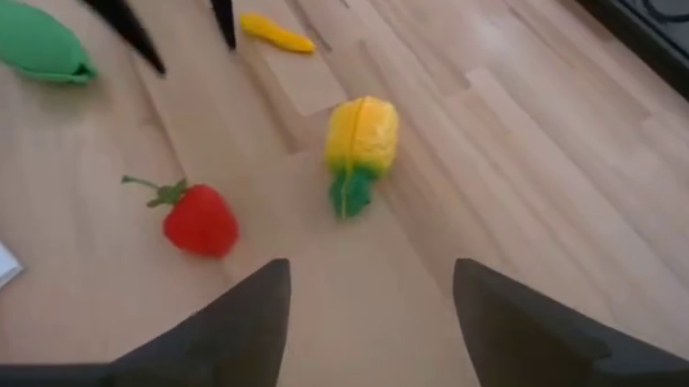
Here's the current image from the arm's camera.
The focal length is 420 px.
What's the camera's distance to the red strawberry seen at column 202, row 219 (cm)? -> Roughly 24.3 cm from the viewpoint.
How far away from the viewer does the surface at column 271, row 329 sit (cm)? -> Looks like 8.5 cm.
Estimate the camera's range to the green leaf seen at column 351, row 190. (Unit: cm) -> Roughly 26.3 cm from the viewpoint.
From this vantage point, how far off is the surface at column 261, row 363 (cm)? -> I'd estimate 7.8 cm.
